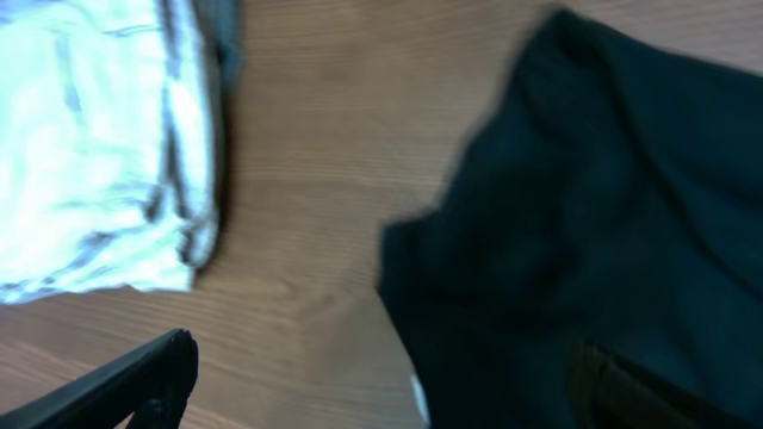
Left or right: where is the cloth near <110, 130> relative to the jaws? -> That's left.
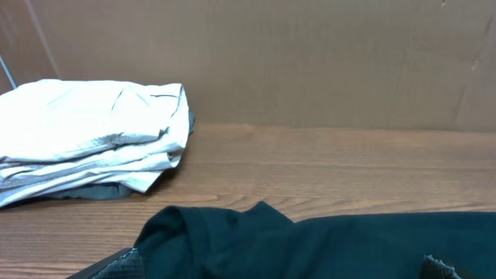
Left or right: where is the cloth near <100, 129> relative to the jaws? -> That's left.
